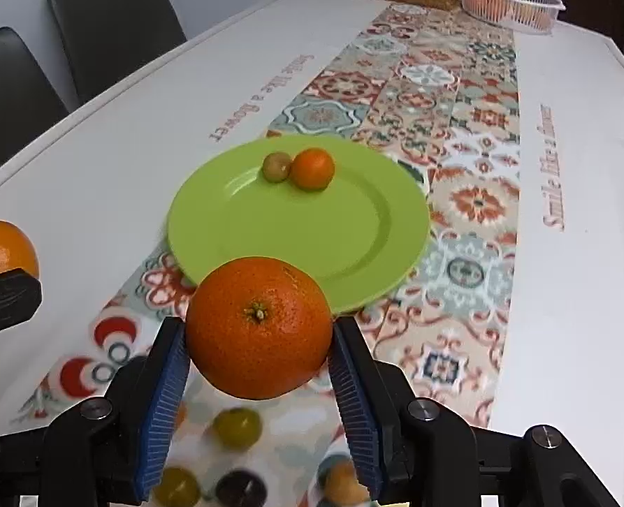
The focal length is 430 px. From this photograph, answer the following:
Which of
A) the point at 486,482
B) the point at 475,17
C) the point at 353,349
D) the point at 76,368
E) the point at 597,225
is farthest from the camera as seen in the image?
the point at 475,17

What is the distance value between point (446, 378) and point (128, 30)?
1.14 m

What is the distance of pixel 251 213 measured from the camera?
37.5 cm

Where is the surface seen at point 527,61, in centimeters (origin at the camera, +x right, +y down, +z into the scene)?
(40.1, -33.2, 65.4)

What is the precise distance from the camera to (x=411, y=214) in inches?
13.98

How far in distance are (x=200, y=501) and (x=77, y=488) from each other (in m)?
0.20

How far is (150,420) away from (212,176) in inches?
13.43

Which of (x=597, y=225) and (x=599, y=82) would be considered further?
(x=599, y=82)

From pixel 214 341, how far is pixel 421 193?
0.981ft

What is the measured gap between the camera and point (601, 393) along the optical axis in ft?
0.84

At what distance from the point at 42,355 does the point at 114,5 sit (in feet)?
3.38

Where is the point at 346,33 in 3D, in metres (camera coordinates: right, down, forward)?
(0.071, -0.398, 0.712)

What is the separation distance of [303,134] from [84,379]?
0.34 meters

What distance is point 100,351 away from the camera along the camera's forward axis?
28.2 centimetres

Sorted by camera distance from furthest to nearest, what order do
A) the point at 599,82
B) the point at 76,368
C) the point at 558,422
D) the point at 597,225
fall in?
the point at 599,82
the point at 597,225
the point at 76,368
the point at 558,422

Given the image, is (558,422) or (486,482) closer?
(486,482)

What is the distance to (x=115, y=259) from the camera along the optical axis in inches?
13.55

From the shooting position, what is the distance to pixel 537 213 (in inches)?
15.06

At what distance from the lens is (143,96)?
0.56 meters

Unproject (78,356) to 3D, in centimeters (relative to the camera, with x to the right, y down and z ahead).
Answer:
(-16.8, 8.0, 27.8)

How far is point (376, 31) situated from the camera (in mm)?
724

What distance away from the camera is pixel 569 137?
48.1 cm
